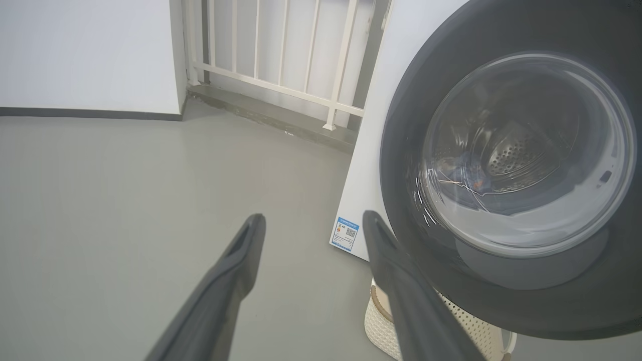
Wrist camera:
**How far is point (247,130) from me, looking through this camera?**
Approximately 142 cm.

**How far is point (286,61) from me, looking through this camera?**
Approximately 131 cm.

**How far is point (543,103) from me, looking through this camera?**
Approximately 42 cm.

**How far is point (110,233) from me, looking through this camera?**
Approximately 63 cm.

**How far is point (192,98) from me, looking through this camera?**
Approximately 164 cm.

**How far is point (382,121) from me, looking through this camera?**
Approximately 54 cm.

